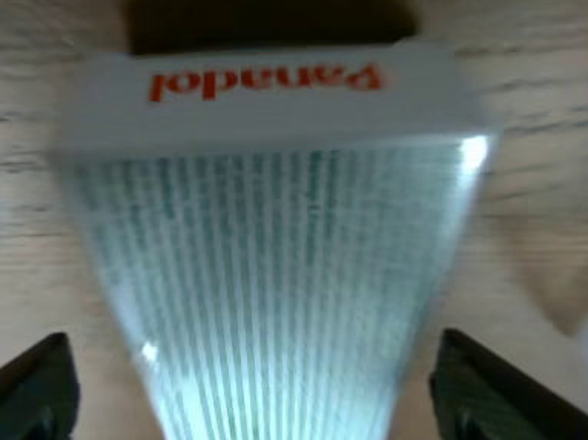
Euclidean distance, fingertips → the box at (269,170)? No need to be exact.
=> Approximately 0.05 m.
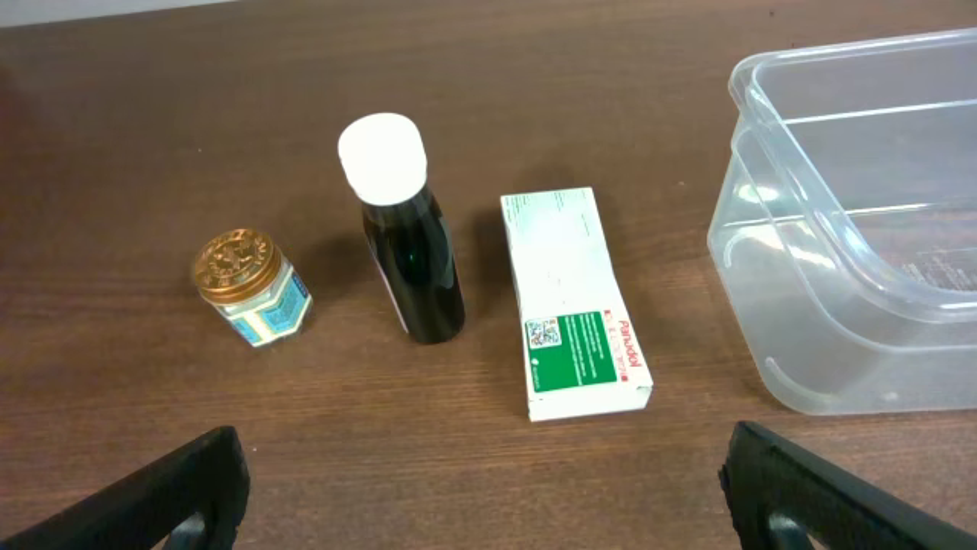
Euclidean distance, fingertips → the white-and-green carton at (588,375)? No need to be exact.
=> Approximately 0.11 m.
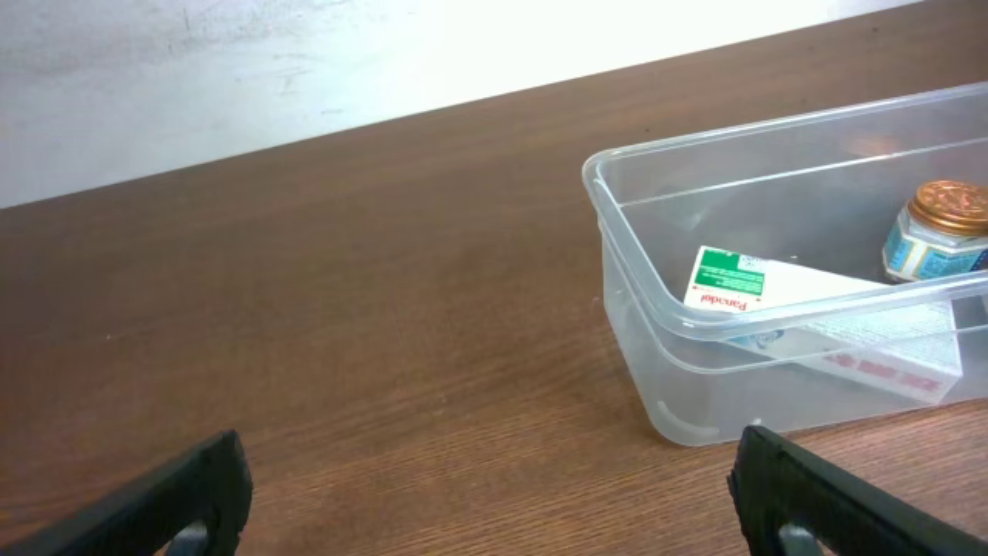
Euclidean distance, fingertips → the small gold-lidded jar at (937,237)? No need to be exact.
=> Approximately 0.30 m.
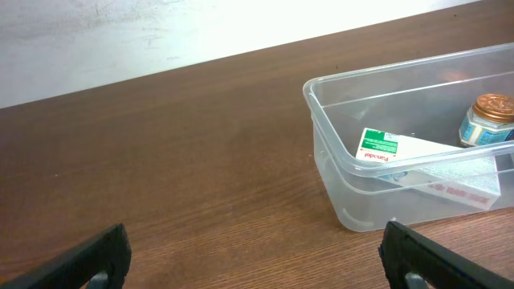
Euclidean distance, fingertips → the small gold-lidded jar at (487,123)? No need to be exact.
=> Approximately 0.30 m.
